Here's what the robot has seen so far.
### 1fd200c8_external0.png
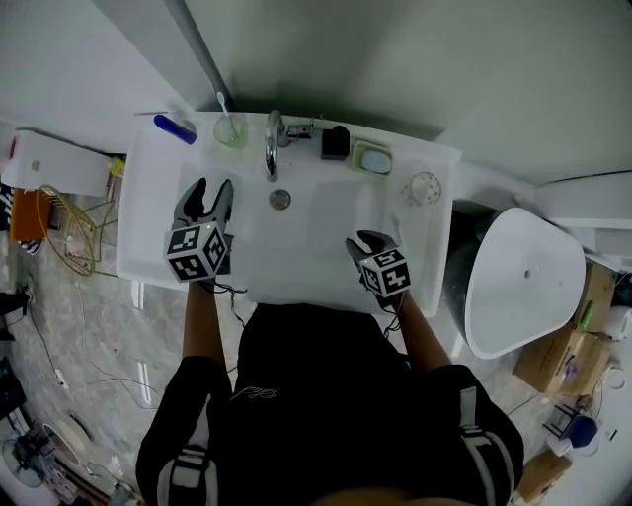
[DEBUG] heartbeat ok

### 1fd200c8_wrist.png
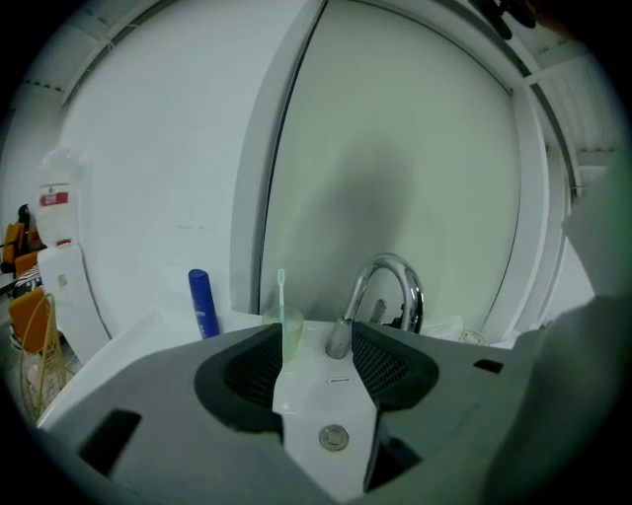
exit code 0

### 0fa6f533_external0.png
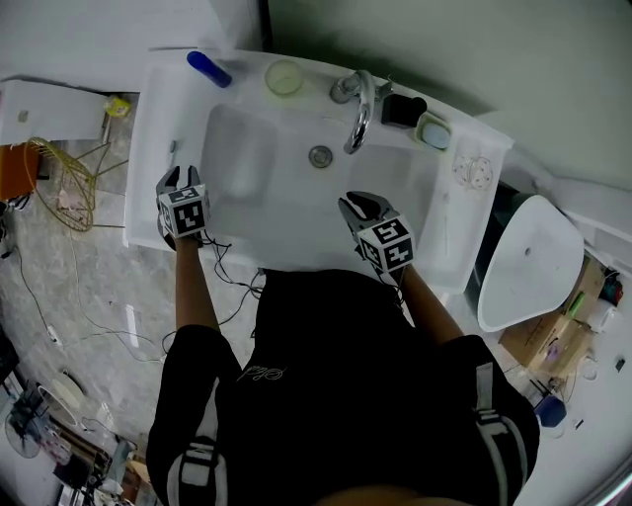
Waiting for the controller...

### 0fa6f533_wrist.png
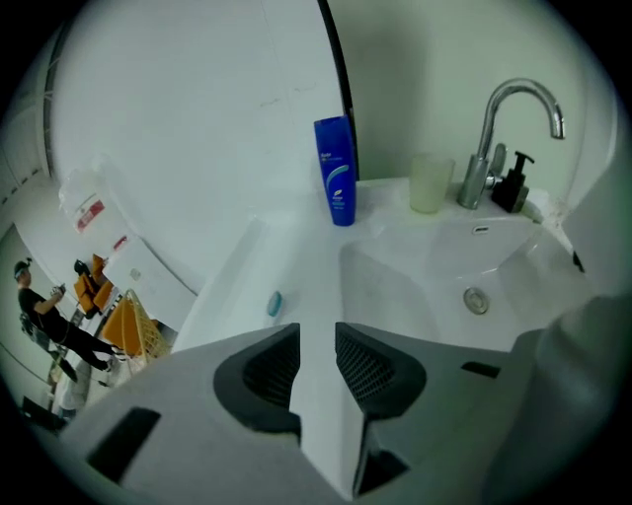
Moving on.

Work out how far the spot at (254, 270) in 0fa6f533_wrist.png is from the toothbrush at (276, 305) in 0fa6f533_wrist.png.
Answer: 7.9 cm
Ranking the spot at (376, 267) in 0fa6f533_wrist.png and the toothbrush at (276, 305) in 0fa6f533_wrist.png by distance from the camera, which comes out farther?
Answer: the spot at (376, 267) in 0fa6f533_wrist.png
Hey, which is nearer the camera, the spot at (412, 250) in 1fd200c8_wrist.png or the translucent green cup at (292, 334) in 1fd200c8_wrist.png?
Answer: the translucent green cup at (292, 334) in 1fd200c8_wrist.png
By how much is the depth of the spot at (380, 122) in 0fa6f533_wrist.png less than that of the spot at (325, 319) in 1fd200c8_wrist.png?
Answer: 19.6 cm
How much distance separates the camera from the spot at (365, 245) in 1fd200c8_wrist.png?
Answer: 46.3 cm
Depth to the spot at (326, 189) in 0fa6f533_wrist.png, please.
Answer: 24.5 cm
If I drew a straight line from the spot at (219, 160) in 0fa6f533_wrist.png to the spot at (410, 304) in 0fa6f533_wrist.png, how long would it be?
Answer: 52.2 cm
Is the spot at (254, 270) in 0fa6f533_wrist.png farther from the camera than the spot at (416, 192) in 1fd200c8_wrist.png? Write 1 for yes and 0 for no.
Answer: 0
